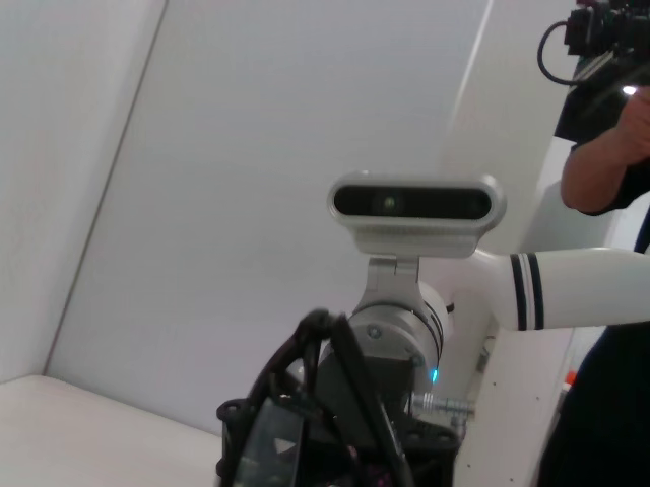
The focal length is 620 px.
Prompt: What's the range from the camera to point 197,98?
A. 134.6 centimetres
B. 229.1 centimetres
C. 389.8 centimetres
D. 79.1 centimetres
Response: D

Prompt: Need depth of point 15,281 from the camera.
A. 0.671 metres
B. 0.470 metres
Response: A

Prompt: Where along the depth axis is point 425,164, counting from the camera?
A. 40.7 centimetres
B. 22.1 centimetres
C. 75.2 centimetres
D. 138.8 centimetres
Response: C

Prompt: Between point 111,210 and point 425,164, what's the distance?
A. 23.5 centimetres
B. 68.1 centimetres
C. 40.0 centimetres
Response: C

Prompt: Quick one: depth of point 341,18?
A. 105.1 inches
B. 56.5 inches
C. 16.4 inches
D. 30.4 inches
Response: D

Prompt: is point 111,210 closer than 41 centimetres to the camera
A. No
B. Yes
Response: A

